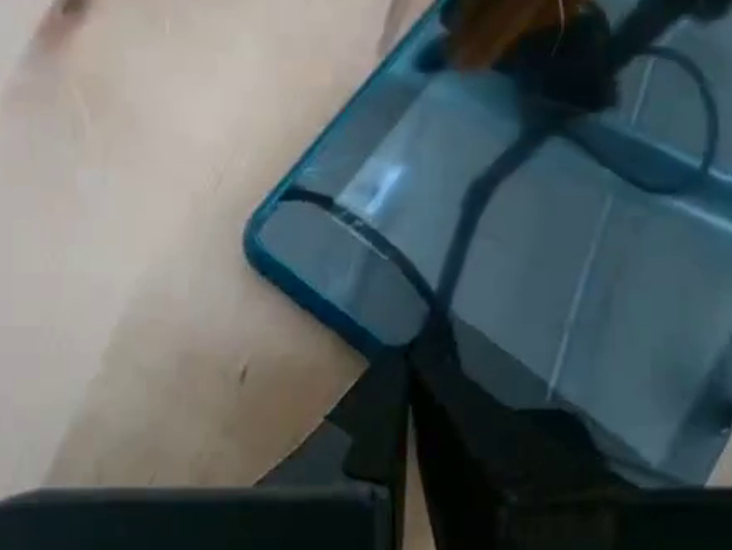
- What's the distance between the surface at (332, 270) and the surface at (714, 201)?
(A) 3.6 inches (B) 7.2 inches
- A
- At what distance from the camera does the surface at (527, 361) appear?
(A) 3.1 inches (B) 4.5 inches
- B
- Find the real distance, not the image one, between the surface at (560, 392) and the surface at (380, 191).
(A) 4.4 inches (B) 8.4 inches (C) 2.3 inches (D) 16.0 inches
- C
